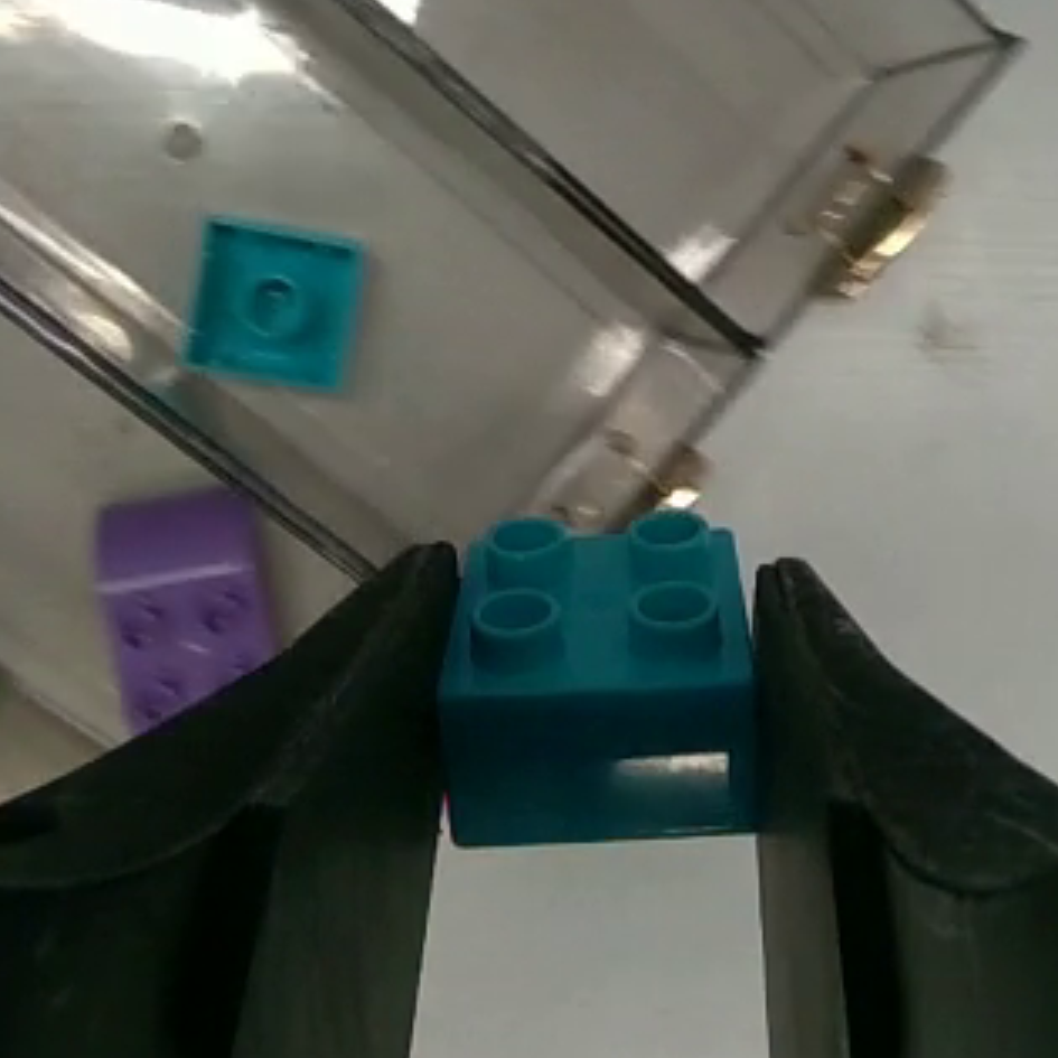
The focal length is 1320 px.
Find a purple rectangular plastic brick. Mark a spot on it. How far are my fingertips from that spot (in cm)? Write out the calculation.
Where the fingertips would meet: at (595, 583), depth ≈ 14.9 cm
Purple rectangular plastic brick: at (183, 589), depth ≈ 27.0 cm
Forward = object depth − fingertip depth = 27.0 − 14.9 = 12.1 cm
Right of the fingertips ≈ -9.0 cm
Down from the fingertips ≈ 1.5 cm
Total distance = √(forward² + right² + down²) = √(12.1² + (-9.0)² + 1.5²) = 15.2 cm
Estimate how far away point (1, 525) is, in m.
0.283
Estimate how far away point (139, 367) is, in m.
0.284
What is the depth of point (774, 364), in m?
0.316
